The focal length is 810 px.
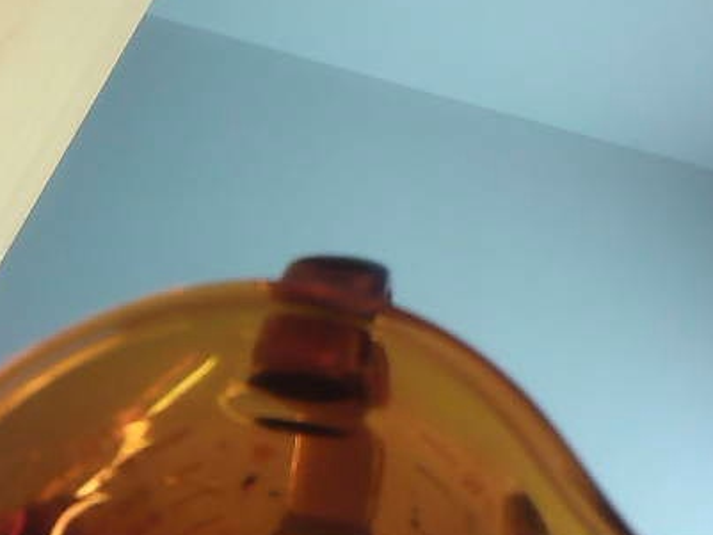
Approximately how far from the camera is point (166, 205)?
198.4 centimetres

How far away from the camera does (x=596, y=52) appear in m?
2.071

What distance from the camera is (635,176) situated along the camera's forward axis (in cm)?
223.5

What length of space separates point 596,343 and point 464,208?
47.2 centimetres

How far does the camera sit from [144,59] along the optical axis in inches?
87.96

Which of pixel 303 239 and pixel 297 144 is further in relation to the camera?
pixel 297 144

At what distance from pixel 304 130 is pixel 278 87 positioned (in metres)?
0.173

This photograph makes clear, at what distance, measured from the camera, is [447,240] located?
80.37 inches

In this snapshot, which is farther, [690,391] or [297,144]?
[297,144]

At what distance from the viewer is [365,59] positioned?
2.274 meters

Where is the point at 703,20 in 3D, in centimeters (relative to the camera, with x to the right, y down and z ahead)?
(84.5, -60.2, 193.1)

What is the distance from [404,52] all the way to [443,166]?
0.346 m

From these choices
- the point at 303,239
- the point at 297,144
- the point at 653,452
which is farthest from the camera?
the point at 297,144

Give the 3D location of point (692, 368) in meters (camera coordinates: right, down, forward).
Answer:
(0.789, 0.236, 1.924)

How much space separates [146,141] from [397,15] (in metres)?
0.743

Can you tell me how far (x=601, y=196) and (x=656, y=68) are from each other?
0.363 metres

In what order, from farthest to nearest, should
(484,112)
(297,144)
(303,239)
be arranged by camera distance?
(484,112)
(297,144)
(303,239)

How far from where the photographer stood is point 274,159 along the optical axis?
2106mm

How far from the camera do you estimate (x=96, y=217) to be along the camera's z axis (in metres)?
1.939

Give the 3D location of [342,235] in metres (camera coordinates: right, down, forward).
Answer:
(-0.035, -0.080, 2.009)

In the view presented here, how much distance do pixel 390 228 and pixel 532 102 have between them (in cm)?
59.5

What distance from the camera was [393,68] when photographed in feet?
7.478

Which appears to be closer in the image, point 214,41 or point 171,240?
point 171,240
